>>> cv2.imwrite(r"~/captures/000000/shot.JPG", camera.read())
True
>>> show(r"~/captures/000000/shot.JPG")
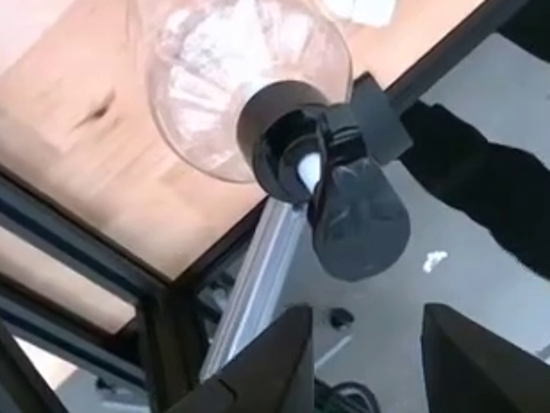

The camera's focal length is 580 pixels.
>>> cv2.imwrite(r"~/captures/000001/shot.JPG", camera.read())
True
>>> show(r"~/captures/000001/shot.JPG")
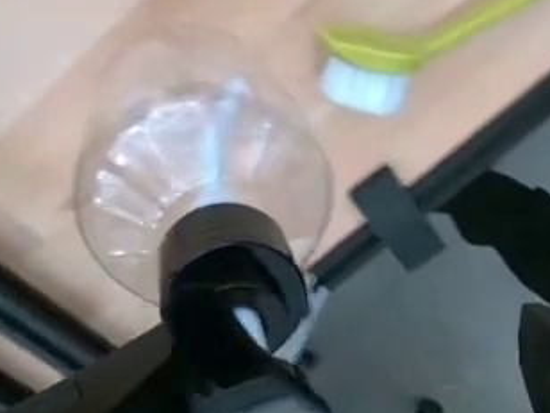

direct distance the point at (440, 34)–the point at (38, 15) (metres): 0.173
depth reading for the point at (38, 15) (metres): 0.255
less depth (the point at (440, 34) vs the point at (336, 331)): point at (440, 34)
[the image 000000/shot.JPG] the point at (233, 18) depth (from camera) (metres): 0.187
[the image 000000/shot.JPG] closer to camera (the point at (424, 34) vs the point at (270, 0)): point at (270, 0)
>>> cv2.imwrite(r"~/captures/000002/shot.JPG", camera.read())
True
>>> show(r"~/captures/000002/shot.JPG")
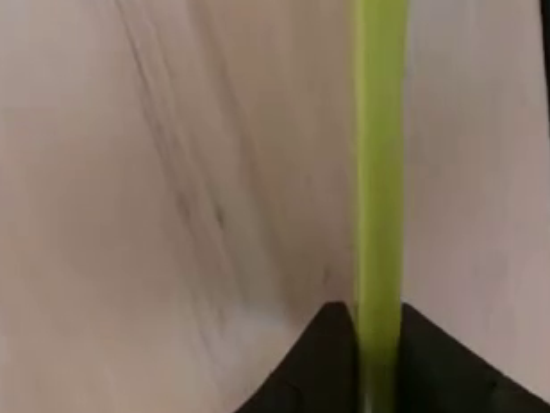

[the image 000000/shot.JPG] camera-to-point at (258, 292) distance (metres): 0.329
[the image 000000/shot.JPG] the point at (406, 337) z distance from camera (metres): 1.721
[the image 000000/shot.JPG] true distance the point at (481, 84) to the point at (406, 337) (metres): 0.813
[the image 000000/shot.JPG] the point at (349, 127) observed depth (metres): 0.150
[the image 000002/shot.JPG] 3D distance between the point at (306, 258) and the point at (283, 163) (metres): 0.019
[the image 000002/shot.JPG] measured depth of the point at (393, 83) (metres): 0.097
